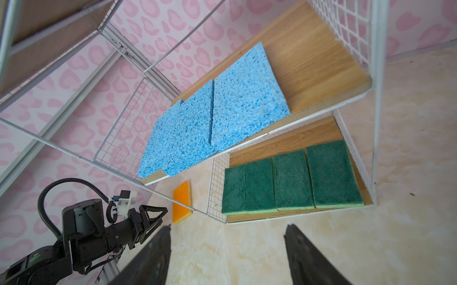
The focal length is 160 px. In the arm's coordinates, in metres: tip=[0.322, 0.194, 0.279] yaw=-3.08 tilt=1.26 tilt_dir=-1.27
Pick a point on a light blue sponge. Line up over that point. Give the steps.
Light blue sponge: pixel (154, 155)
Where the gripper would land: (325, 269)
Gap right in the image: about -0.131 m
Gap up in the image: about 0.115 m
Image right, in the arm's axes = (cos(yaw), sin(yaw)) = (cos(-3.08), sin(-3.08)) = (-0.998, -0.062)
Image up, in the arm's axes = (-sin(yaw), cos(yaw)) = (0.062, -0.998)
Move = gap right * image right + gap up * image up = -0.131 * (-0.998, -0.062) + 0.115 * (0.062, -0.998) = (0.138, -0.107) m
Target = tip + move = (0.322, 0.194) + (0.138, -0.107) = (0.460, 0.087) m
Distance to move = sqrt(0.138^2 + (-0.107)^2) = 0.175 m
Lined up already (within 0.02 m)? 0.175 >= 0.02, so no
